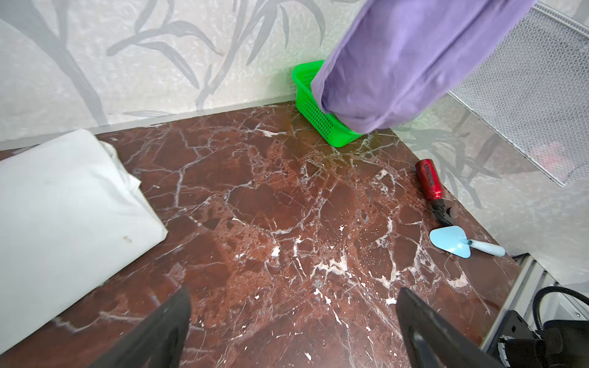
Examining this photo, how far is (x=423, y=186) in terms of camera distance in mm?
583

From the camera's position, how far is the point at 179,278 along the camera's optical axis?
0.33m

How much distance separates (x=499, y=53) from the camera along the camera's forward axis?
502 millimetres

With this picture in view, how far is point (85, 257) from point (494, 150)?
91.0 centimetres

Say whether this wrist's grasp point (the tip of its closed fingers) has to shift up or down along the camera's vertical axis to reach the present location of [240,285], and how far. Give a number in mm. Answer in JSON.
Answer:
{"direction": "down", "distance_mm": 110}

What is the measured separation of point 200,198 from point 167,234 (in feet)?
0.27

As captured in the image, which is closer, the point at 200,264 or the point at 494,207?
the point at 200,264

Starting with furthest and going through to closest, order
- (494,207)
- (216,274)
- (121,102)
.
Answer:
(494,207), (121,102), (216,274)

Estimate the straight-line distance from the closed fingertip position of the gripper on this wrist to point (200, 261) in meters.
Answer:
0.31

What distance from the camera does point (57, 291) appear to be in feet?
0.88

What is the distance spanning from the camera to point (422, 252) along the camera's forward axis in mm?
480

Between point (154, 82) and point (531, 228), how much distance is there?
3.278 ft

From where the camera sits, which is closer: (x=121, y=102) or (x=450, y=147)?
(x=121, y=102)

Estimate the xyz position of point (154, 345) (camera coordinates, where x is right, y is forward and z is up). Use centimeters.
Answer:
(-4.8, 7.1, -5.3)

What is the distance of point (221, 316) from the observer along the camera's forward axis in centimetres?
31.7

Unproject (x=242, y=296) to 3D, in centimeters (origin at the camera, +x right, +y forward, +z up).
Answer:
(-8.4, 33.9, -17.4)

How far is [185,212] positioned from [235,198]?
0.10 meters

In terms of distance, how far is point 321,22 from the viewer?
56.5 centimetres

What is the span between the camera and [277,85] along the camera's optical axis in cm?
64.0

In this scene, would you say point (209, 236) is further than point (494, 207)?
No

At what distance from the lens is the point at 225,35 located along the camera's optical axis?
46.0 cm

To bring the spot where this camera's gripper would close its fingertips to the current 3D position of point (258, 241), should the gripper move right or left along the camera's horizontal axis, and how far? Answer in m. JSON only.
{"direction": "left", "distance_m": 0.066}

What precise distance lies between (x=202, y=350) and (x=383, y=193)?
488mm

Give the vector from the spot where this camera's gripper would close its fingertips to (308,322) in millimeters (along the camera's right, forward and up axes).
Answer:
(26, 250, -167)

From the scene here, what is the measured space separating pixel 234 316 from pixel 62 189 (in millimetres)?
323

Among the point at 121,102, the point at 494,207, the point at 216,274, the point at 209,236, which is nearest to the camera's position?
the point at 216,274

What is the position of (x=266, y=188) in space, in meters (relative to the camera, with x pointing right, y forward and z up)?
(-0.061, 0.459, -0.012)
